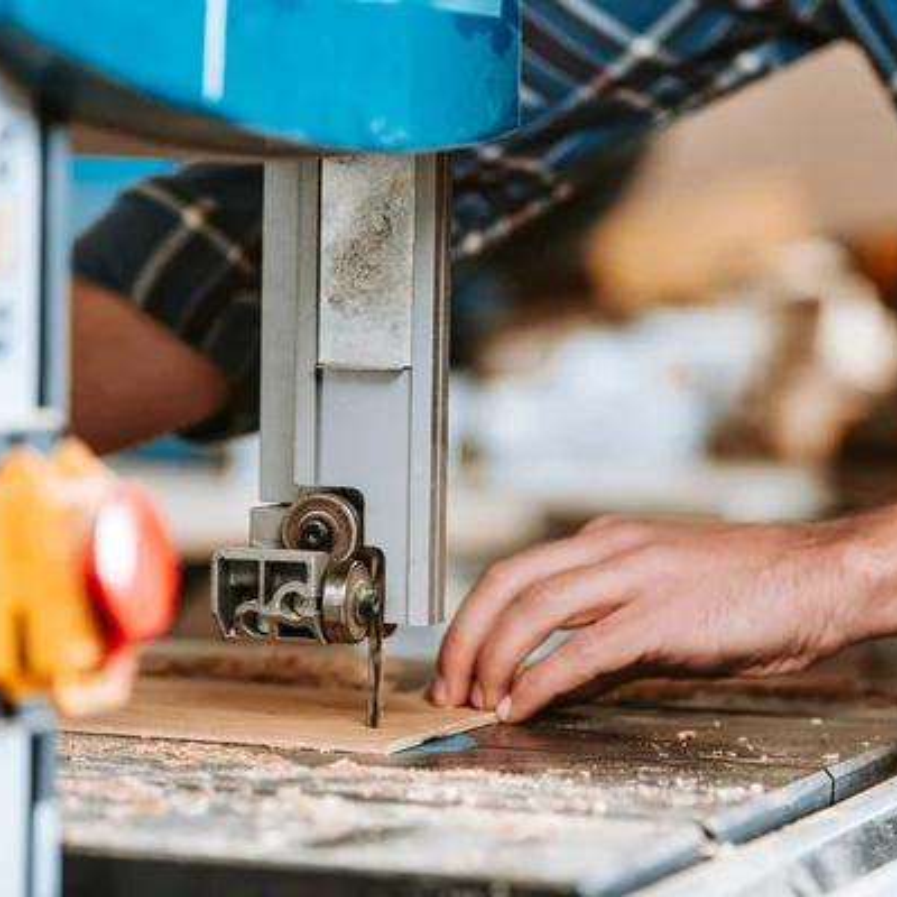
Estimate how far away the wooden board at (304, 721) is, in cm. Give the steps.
Edge pixels: (124, 705), (492, 724)
Physical size ≈ 13.0 cm
Size in the image = √((492 − 124)² + (724 − 705)²) = 368 px
Focal length ≈ 3980 px
Depth = focal length × physical size / size in the image = 3980 × 13.0 / 368 = 140.6 cm
